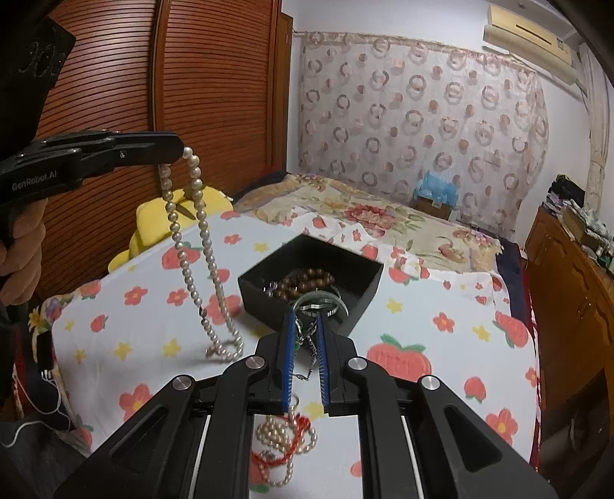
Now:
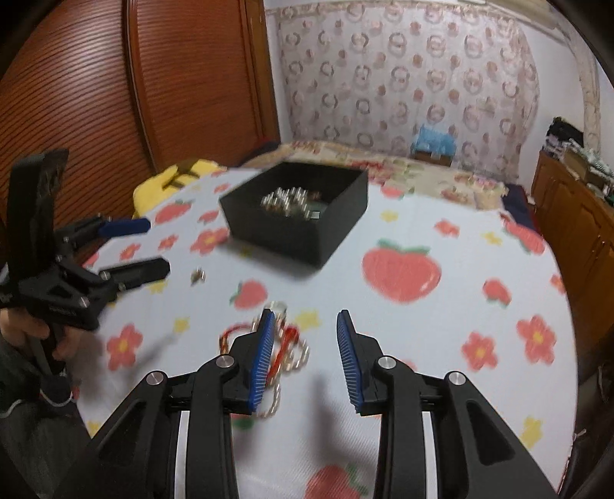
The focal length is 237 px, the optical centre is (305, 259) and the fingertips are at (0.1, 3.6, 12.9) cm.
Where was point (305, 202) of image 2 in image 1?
[321, 291]
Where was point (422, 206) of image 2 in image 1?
[424, 295]
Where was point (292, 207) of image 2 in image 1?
[308, 295]
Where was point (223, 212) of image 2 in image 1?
[239, 285]
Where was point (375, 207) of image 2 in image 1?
[383, 293]
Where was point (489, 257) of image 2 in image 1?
[476, 353]
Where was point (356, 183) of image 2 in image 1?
[374, 281]
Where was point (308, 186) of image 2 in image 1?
[323, 266]
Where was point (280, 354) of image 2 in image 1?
[295, 441]
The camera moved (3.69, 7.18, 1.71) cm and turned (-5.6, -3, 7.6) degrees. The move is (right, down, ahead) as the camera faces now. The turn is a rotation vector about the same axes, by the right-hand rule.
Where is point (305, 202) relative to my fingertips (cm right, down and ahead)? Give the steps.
Match in image 1: (321, 291)
Lens distortion: small
Without the rotation = (321, 291) rotated by (5.6, 3, -7.6) degrees = (336, 265)
Shift in y = 265 - 202 = 63 px
Pixels from centre = 265 - 259 = 6 px
Depth = (focal length * move down - pixels from centre * move ahead) / shift = (237 * 7.18 - 6 * 1.71) / 63 = (1701.66 - 10.26) / 63 = 1691.4 / 63 = 26.8 cm
Right of the camera ≈ 0.0 cm
Down from the camera ≈ -6.6 cm
Offset = (right, down, depth) - fingertips = (0.0, -6.6, 26.8) - (0.1, 3.6, 12.9) = (-0.1, -10.2, 13.9) cm
Is that point where the fingertips would close? no
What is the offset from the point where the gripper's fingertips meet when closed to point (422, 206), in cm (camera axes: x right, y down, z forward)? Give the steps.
Match in image 1: (424, 295)
Lens distortion: too large to triangulate
Depth ≈ 29.6 cm
Right of the camera ≈ 16.2 cm
Down from the camera ≈ -7.4 cm
Offset = (right, down, depth) - fingertips = (16.2, -7.4, 29.6) - (0.1, 3.6, 12.9) = (16.1, -11.0, 16.7) cm
Is that point where the fingertips would close? no
